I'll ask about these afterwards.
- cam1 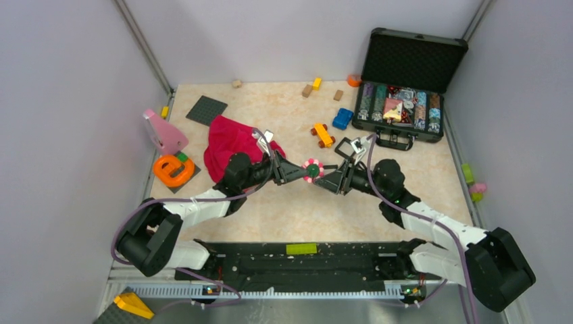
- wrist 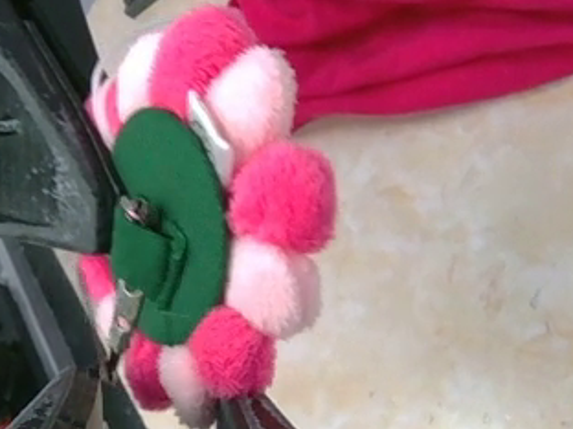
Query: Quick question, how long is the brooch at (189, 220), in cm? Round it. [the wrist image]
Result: 7 cm.
